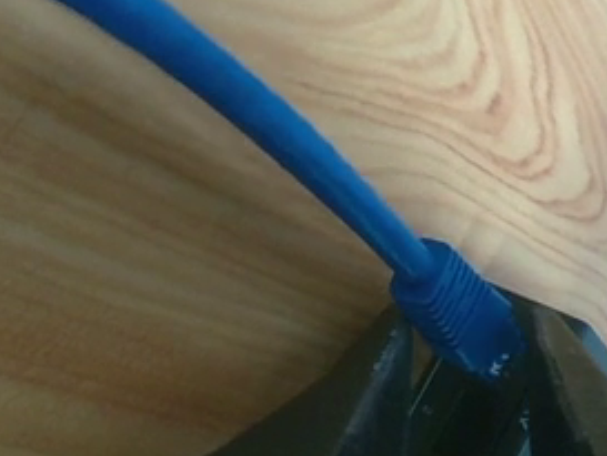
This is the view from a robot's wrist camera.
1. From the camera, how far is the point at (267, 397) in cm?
Roughly 13.4 cm.
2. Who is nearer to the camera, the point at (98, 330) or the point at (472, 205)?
The point at (98, 330).
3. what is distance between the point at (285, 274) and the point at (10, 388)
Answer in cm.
Roughly 4.0 cm.
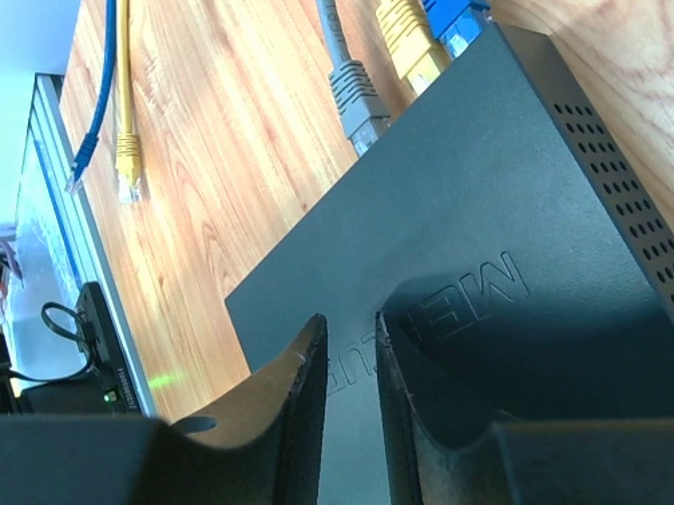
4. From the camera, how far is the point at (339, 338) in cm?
Roughly 16.4 cm.
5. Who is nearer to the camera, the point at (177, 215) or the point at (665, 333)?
The point at (665, 333).
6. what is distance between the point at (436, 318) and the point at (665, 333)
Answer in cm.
Roughly 5.3 cm.
